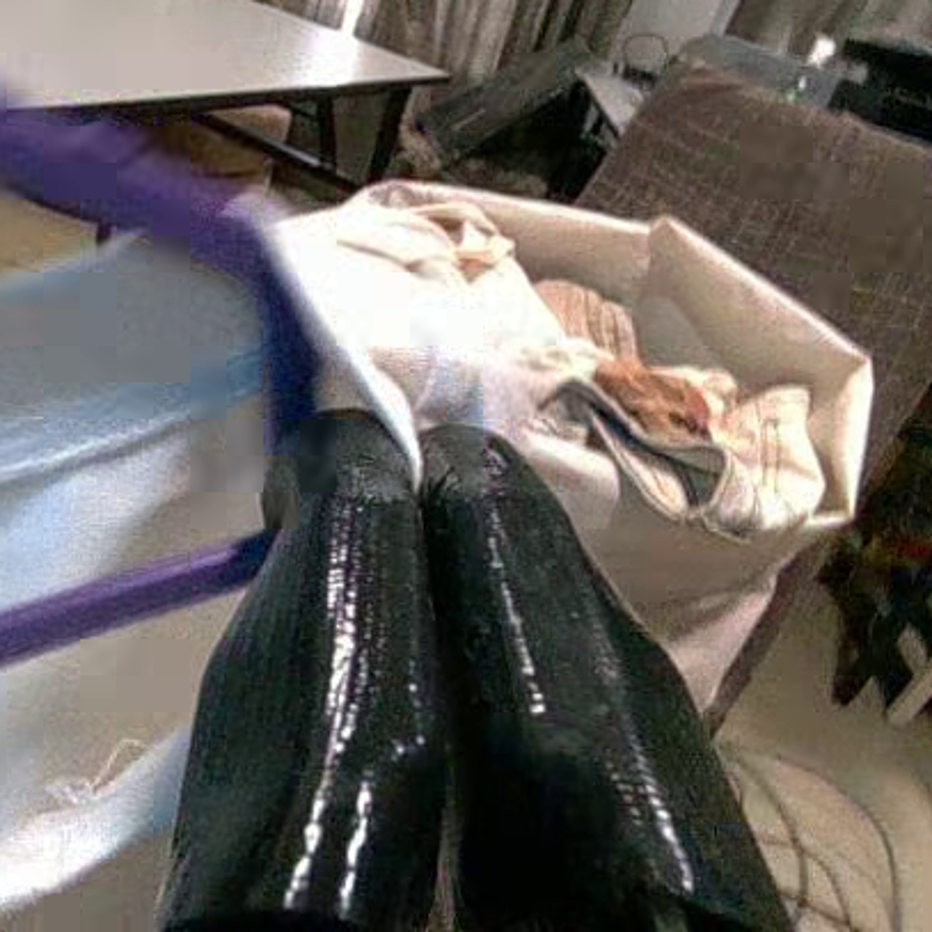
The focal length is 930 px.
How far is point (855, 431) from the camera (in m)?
0.608
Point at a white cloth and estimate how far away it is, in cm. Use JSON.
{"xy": [420, 273], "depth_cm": 61.3}
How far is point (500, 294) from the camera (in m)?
0.691
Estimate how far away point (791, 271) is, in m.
0.850
